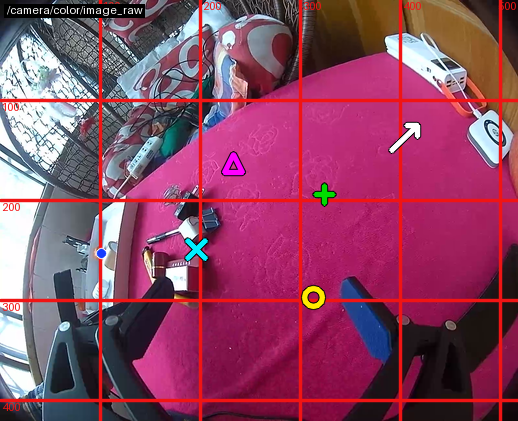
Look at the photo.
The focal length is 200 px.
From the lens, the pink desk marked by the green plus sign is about 0.213 metres away.
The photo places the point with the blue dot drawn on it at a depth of 0.455 metres.
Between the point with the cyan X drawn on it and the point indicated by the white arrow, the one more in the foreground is the point indicated by the white arrow.
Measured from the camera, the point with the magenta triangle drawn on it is 0.302 metres away.
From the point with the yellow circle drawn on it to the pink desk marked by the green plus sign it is 0.112 metres.
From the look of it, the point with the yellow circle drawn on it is 0.184 metres from the camera.
